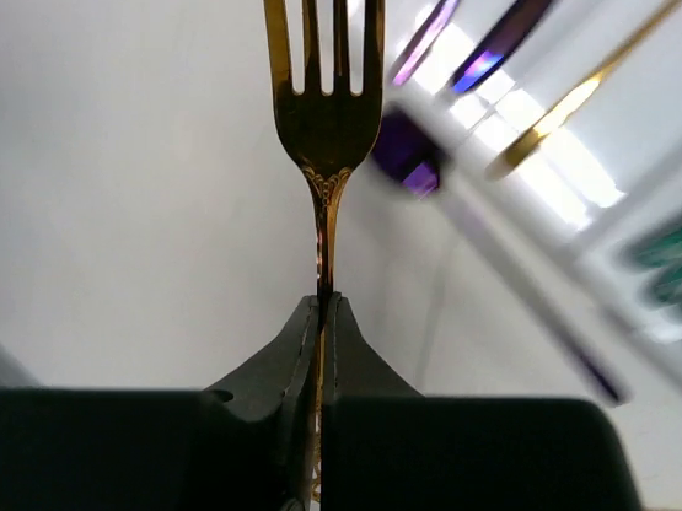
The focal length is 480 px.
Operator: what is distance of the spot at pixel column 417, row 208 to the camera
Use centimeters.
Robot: 28.2 centimeters from the camera.
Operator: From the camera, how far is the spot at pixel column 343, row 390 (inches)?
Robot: Roughly 3.1 inches.
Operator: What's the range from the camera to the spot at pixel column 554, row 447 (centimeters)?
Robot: Roughly 3.1 centimeters.
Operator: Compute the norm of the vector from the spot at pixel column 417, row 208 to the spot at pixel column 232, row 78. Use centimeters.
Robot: It comes to 13.7 centimeters.
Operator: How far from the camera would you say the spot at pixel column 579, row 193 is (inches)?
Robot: Somewhere near 10.2 inches.
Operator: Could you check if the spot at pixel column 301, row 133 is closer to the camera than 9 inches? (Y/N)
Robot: Y
